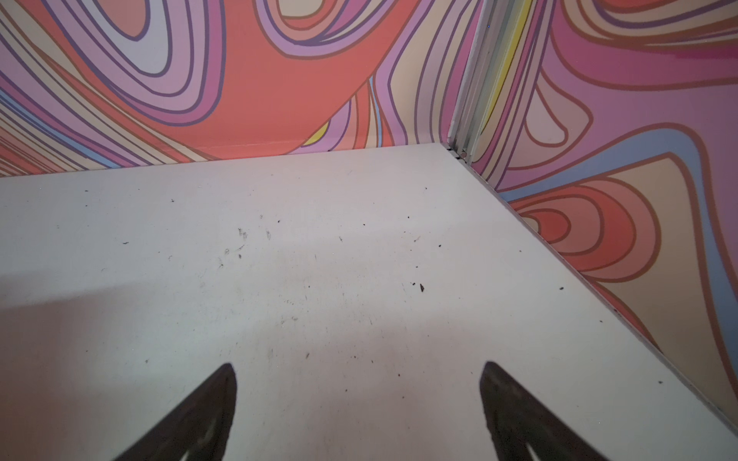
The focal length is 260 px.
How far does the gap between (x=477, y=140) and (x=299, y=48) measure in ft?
1.026

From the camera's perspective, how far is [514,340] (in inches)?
7.52

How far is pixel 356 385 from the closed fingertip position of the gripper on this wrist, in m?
0.086

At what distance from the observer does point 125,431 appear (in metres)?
0.147

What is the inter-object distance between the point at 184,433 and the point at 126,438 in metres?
0.131

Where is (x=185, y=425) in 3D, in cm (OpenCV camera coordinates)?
(-4.4, 4.8, 6.7)

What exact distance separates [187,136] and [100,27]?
0.431 feet

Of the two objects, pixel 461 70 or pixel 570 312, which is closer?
pixel 570 312

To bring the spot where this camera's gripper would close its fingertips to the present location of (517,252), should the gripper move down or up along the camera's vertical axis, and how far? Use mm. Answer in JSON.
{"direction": "up", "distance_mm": 28}

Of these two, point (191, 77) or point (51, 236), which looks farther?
point (191, 77)

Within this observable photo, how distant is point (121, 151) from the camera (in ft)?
1.225

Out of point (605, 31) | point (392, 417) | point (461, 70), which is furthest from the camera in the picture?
point (461, 70)

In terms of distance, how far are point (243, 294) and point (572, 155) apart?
0.370 m

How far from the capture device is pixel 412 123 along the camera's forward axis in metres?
0.441

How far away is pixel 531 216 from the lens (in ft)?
1.165

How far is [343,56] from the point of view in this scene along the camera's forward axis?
362mm

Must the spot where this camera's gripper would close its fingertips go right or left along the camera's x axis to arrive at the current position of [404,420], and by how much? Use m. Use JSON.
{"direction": "right", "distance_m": 0.030}

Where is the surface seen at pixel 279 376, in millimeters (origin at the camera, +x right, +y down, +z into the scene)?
(-51, 91, 170)

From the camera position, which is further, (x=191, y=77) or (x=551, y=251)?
(x=191, y=77)

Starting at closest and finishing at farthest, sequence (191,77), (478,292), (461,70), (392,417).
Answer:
(392,417)
(478,292)
(191,77)
(461,70)

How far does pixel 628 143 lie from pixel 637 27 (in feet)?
0.302

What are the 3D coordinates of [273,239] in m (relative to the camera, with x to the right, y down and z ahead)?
(-0.085, 0.010, 0.262)

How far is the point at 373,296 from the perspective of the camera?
216mm

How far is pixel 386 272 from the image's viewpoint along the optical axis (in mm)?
234

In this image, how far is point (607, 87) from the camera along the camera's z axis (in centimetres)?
25.3

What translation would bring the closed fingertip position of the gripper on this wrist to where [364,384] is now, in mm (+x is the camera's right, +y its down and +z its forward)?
(6, 44, 74)

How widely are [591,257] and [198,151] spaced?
1.740 feet
